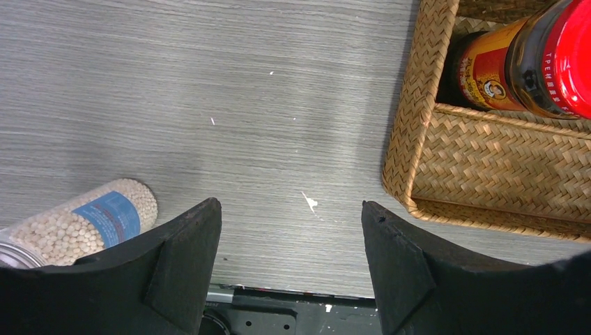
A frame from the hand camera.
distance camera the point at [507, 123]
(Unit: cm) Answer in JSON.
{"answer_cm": 23.5}

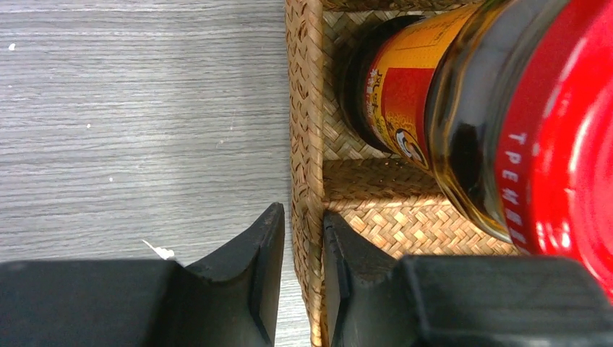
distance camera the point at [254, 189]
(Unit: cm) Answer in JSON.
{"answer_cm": 18.4}

